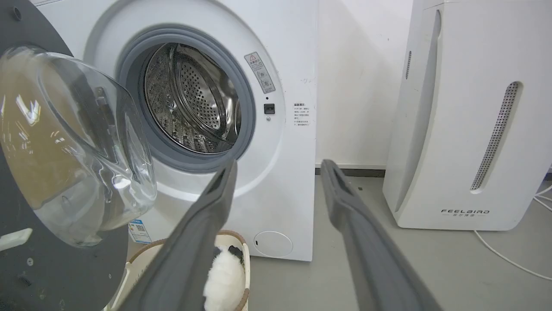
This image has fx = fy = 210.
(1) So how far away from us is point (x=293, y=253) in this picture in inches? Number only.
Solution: 24.1
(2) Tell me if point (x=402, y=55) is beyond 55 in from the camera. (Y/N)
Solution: N
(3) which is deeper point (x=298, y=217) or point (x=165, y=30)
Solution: point (x=298, y=217)
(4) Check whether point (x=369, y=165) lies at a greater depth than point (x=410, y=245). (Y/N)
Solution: Y
